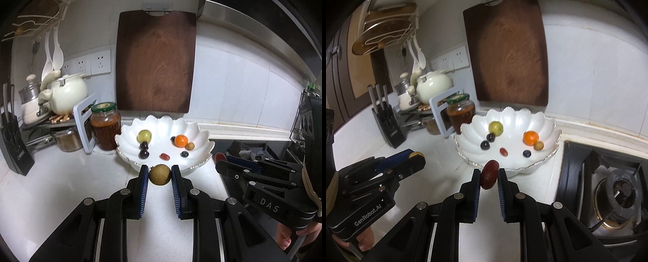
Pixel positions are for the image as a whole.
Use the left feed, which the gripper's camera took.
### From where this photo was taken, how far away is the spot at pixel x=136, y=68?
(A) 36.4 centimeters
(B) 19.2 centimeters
(A) 36.4 centimeters

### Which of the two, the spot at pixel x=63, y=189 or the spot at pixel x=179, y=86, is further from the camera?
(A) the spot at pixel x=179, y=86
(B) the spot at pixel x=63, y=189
(A) the spot at pixel x=179, y=86

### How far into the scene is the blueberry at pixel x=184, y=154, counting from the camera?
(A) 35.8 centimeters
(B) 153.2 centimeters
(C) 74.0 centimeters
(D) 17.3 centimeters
(A) 35.8 centimeters

